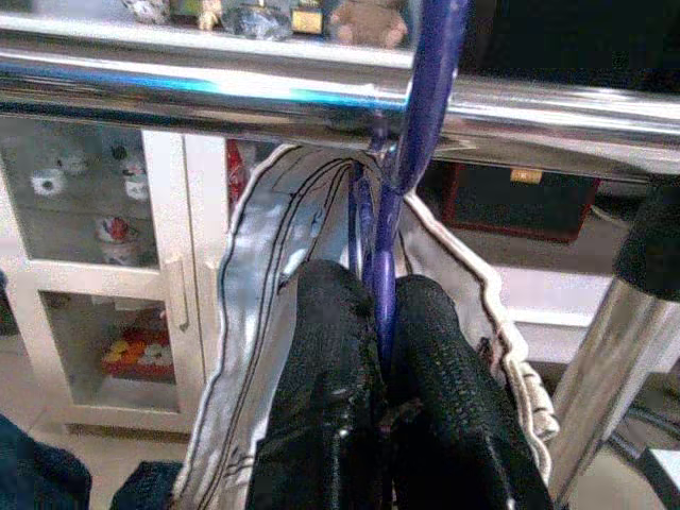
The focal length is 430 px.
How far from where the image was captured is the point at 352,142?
0.105 meters

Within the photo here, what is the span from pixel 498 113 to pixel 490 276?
0.041 metres

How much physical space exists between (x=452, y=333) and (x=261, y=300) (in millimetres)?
108

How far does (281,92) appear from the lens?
0.104 metres

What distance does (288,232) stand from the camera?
0.159 meters

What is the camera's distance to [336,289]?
8.1 cm

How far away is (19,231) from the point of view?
734 millimetres

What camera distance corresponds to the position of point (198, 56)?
0.105 m

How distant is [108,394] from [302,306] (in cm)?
105.0

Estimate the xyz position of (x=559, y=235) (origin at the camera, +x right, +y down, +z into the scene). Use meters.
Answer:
(0.401, -0.026, 0.784)

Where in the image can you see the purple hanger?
[409, 117]

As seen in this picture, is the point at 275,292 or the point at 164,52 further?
the point at 275,292

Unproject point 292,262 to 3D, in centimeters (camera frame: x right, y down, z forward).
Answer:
(-1.8, 0.5, 16.0)

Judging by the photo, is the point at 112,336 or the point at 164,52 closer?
the point at 164,52

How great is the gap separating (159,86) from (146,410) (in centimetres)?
97.7

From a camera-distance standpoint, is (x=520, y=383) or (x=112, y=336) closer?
(x=520, y=383)

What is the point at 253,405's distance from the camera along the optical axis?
0.159 meters

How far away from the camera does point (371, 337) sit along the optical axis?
7.1cm
